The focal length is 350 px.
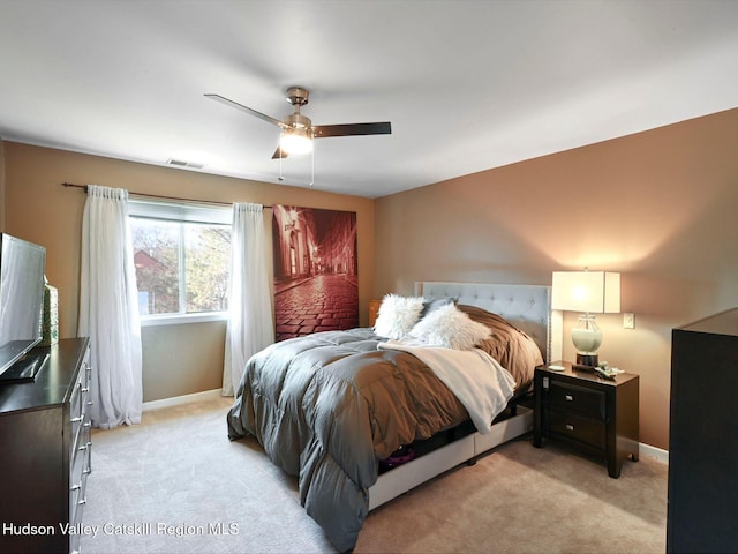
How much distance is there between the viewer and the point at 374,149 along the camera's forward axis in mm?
3223

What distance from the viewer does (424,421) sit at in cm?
217

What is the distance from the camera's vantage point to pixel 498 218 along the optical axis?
379cm

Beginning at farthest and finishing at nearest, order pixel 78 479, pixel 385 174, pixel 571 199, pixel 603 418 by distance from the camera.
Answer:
pixel 385 174 > pixel 571 199 > pixel 603 418 > pixel 78 479

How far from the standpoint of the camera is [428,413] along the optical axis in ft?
7.20

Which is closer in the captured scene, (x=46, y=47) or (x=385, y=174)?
(x=46, y=47)

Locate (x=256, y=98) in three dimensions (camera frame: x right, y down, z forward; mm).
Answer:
(-719, -1139, 2250)

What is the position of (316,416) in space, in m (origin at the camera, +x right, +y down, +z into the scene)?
(-0.31, 0.82, 2.07)

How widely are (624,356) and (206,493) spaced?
129 inches

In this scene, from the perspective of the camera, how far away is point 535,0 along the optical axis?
1.44 m

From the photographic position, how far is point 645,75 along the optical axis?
201 cm

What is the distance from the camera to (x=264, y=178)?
422cm

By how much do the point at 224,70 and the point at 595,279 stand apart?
2876 millimetres

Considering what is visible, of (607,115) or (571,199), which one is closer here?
(607,115)

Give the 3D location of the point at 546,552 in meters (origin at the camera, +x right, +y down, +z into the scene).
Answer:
(0.89, 1.39, 1.77)

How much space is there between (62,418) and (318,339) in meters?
1.89

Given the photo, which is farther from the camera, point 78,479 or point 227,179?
point 227,179

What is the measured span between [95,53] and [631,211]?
371 centimetres

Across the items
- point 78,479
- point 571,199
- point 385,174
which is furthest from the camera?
point 385,174

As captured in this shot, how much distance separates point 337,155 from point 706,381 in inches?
123

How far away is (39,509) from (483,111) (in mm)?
3021

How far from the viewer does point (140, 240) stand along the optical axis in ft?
12.1

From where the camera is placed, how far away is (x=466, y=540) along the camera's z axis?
1850 millimetres
